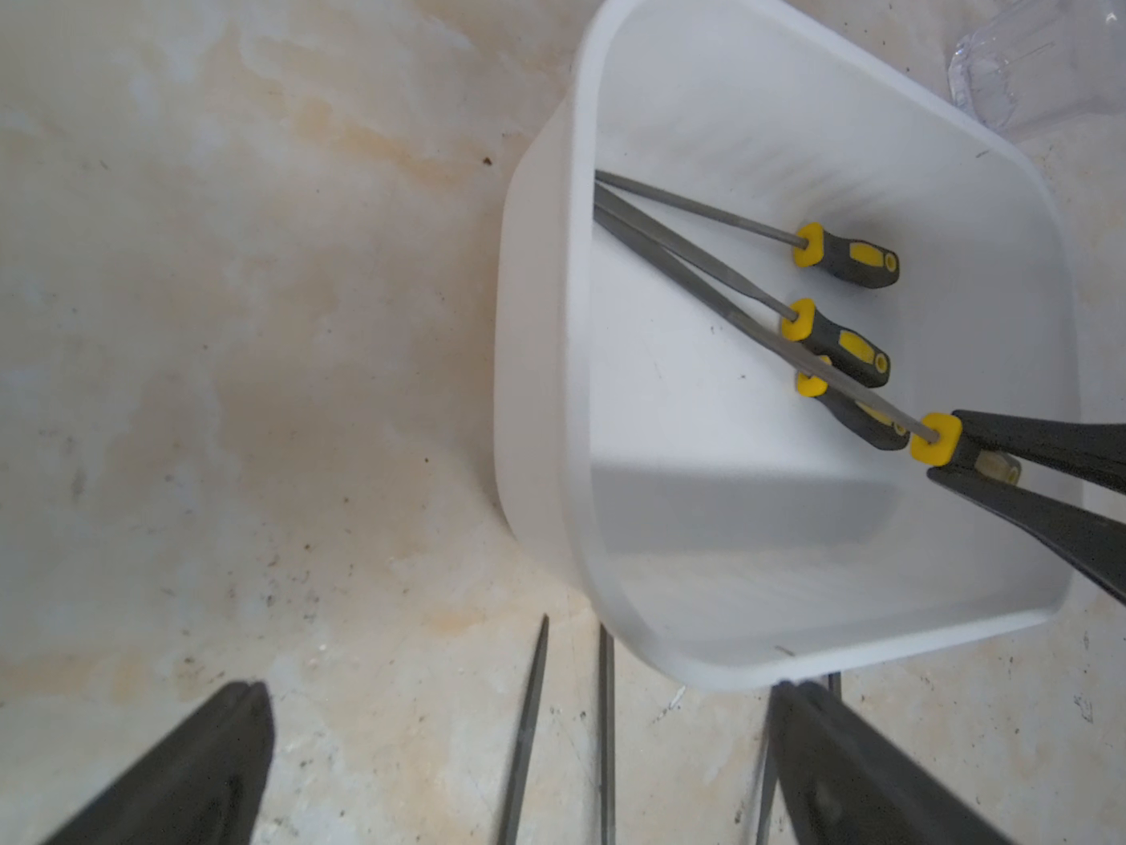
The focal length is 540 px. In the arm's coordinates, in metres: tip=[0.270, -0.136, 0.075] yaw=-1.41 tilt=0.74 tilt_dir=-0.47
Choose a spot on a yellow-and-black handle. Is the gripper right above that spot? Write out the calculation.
Yellow-and-black handle: at (858, 261)
Where the gripper would land: (389, 597)
Gap right in the image ≈ 0.192 m
Gap up in the image ≈ 0.110 m
Image right, in the arm's axes = (cos(yaw), sin(yaw)) = (cos(-1.41), sin(-1.41)) = (0.160, -0.987)
Image up, in the arm's axes = (-sin(yaw), cos(yaw)) = (0.987, 0.160)
Move = gap right × image right + gap up × image up = 0.192 × (0.160, -0.987) + 0.110 × (0.987, 0.160) = (0.139, -0.172) m
Goal = tip + move = (0.270, -0.136) + (0.139, -0.172) = (0.409, -0.308) m
Distance to move = √(0.139² + (-0.172)²) = 0.221 m
Lined up (within 0.02 m)? 0.221 ≥ 0.02, so no
